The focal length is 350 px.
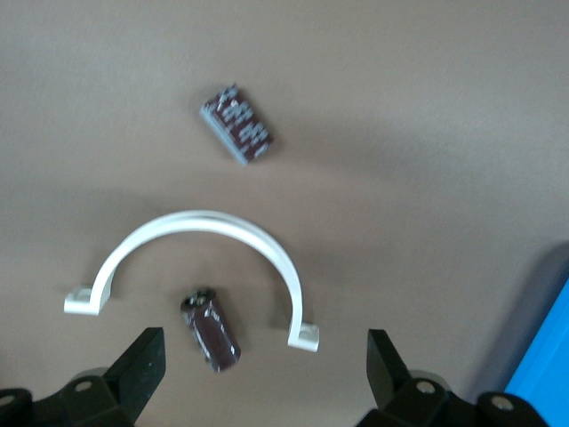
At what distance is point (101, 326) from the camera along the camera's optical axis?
286 mm

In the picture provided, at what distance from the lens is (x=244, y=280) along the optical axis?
28.5 centimetres

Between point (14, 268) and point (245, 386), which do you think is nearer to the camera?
point (14, 268)

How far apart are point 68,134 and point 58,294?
0.128 metres

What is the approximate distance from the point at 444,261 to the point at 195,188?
0.216 meters

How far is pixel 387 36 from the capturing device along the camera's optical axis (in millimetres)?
239

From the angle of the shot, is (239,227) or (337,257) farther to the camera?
(337,257)

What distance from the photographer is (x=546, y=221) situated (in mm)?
292

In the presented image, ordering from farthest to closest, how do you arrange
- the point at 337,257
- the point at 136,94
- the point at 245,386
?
the point at 245,386 → the point at 337,257 → the point at 136,94

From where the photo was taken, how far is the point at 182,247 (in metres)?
0.272

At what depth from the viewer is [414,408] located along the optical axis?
95mm

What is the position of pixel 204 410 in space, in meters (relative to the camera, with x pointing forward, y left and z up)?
(0.321, 0.078, -0.181)

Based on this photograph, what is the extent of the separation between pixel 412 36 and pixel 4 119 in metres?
0.287

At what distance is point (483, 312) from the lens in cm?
31.5

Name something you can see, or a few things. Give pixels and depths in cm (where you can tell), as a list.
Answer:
- white half-ring clamp (199,222)
- electrolytic capacitor (212,330): 27.0 cm

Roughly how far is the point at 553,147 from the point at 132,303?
0.364m

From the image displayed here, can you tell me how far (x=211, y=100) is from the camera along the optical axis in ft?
0.720

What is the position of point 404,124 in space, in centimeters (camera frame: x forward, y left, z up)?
(25.8, -8.8, 7.0)
